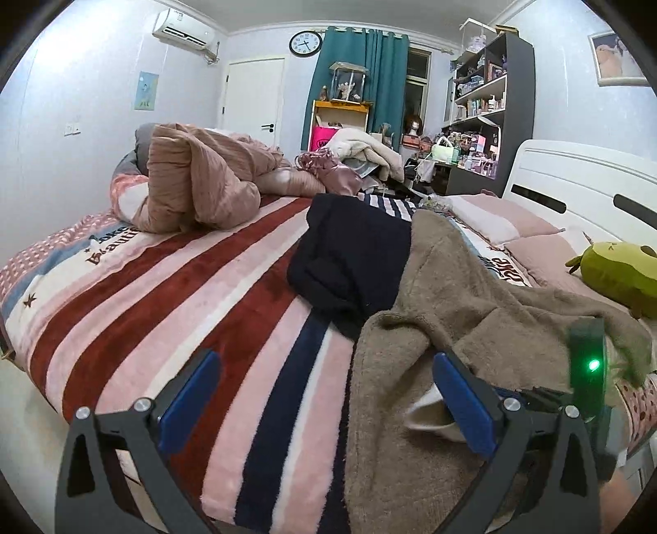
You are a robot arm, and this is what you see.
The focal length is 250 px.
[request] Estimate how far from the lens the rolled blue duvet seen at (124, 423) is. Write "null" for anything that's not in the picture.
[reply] null
[request] Please report the distance between the lens and pixel (255, 231).
[reply] 61.6 cm.
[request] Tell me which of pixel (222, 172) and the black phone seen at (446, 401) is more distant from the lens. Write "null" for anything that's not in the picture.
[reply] null
[request] Give the pixel coordinates of a dark navy garment. Write "null" for anything that's not in the picture.
[reply] (353, 255)
[request] Can the camera see the striped bed blanket right now? True or false?
[reply] True.
[request] Find the distance between the fuzzy brown sweater seen at (460, 312) and the camera. Write "null" for anything that's not in the picture.
[reply] 28.5 cm.
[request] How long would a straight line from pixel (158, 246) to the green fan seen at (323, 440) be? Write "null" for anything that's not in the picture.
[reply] null
[request] Out of pixel (337, 309) and the crumpled pink-brown duvet seen at (197, 185), which is closer in? Write "null" for anything that's not in the picture.
[reply] Pixel (337, 309).
